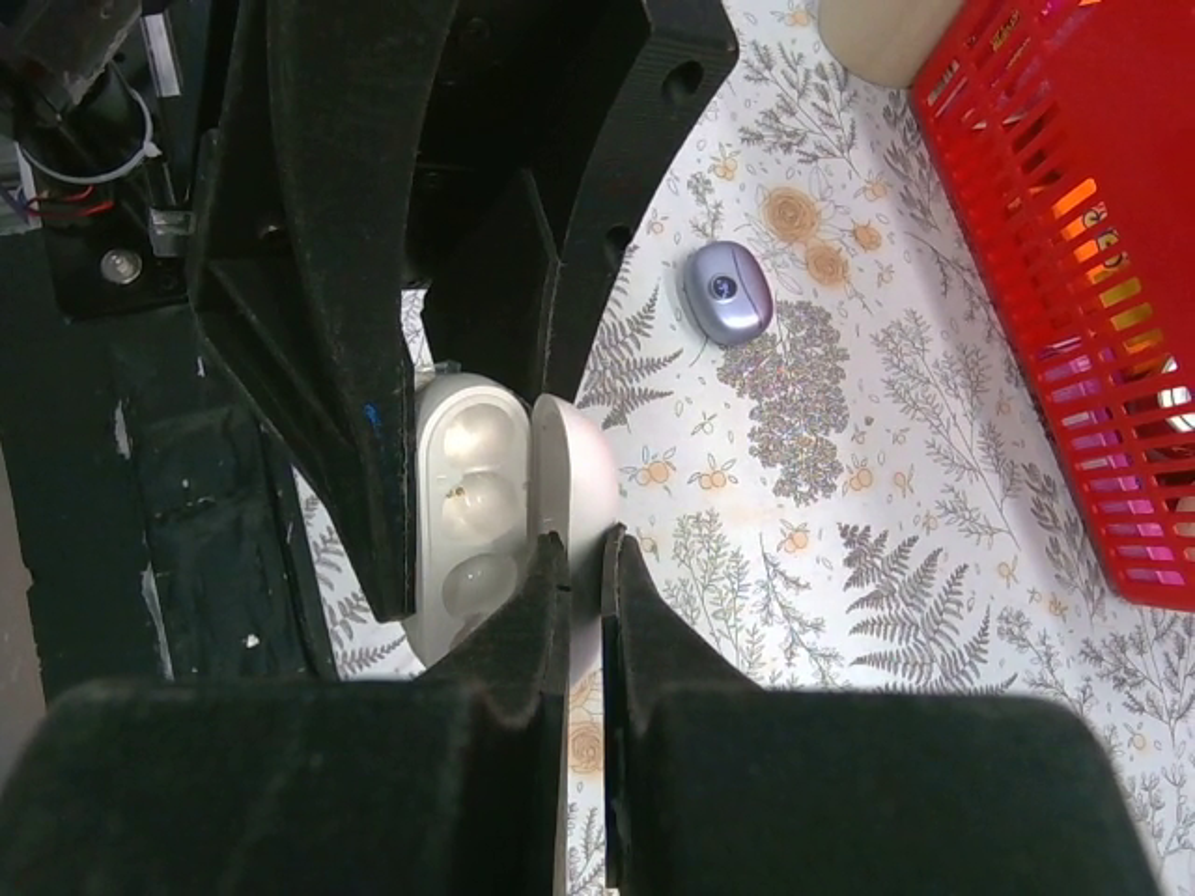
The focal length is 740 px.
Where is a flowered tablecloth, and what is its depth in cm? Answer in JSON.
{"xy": [897, 560], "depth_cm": 44.8}
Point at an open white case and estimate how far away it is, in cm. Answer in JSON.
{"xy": [467, 495], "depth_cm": 14.5}
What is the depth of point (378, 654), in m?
0.38
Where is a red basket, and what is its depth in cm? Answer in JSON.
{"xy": [1100, 279], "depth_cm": 40.7}
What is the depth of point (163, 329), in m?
0.40
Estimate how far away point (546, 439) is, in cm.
14.4
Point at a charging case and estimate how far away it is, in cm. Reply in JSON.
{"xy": [729, 290], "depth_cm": 43.2}
